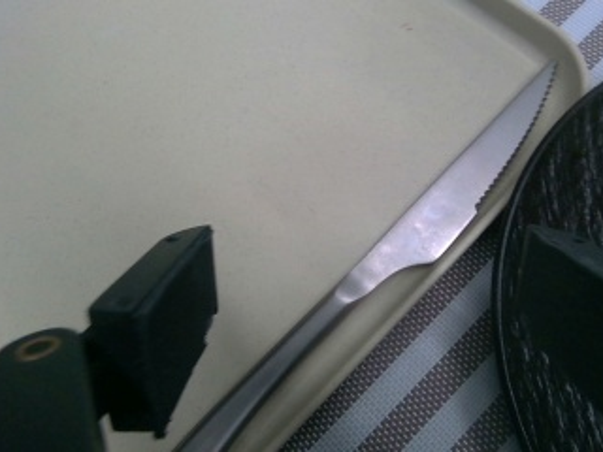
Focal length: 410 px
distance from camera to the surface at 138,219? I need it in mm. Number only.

181

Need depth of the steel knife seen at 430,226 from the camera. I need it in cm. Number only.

15.6

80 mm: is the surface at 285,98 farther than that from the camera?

Yep

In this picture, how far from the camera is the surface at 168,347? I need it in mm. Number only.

75

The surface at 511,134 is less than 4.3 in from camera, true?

Nope

